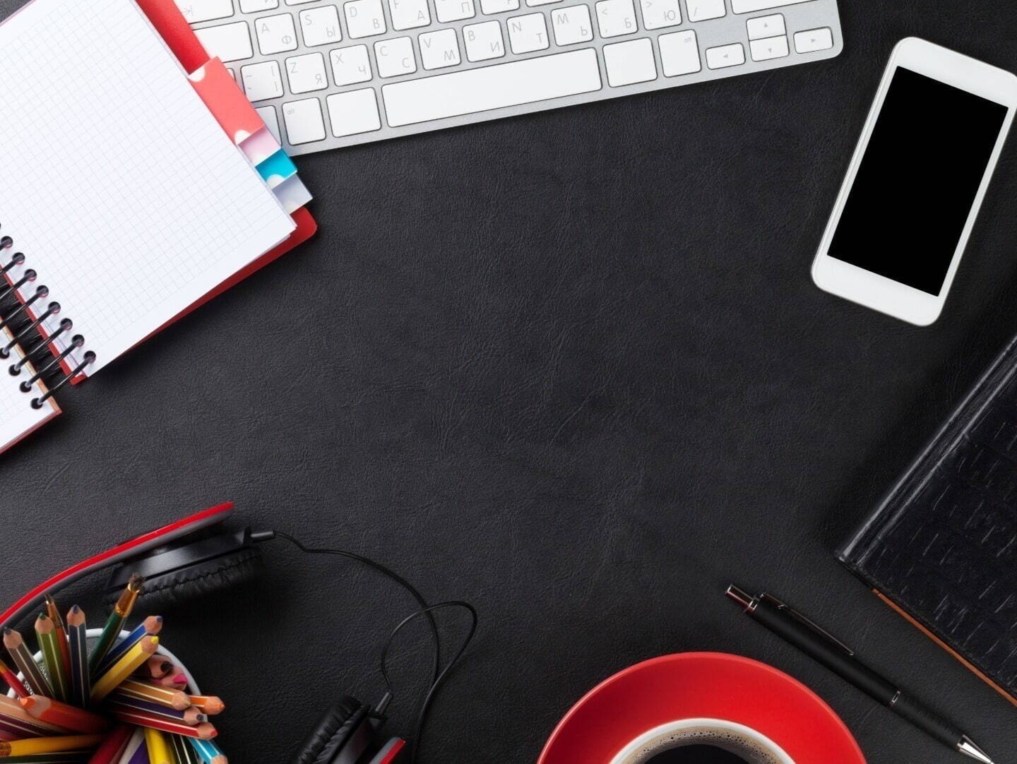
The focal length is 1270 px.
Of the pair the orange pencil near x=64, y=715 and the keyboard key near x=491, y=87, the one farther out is the keyboard key.
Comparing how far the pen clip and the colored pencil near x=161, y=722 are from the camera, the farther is the pen clip.
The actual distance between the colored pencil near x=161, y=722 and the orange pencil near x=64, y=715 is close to 1.3 inches.
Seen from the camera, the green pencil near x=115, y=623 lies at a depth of 18.2 inches.
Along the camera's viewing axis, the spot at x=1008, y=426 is 20.5 inches out.
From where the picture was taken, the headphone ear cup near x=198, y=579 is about 19.9 inches away.
